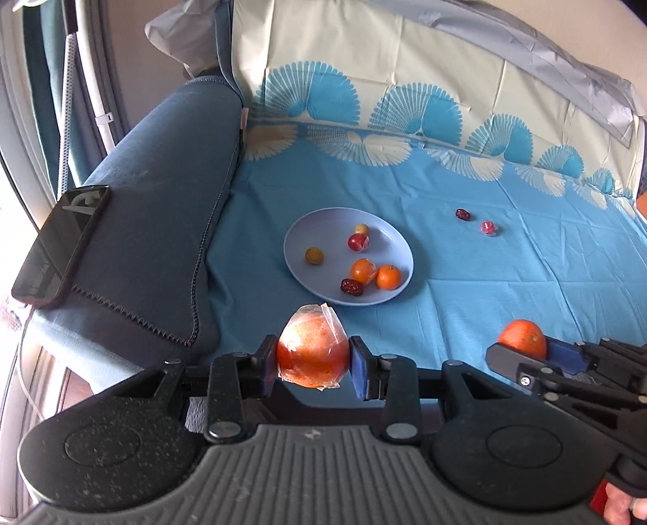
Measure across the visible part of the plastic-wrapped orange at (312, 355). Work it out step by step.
Real size ≈ 4.0 cm
Endpoints: (311, 304), (314, 388)
Size in pixels = √((314 - 311)² + (388 - 304)²) = 84 px
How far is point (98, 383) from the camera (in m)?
0.280
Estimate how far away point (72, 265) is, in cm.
20.9
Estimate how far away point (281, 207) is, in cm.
53.0
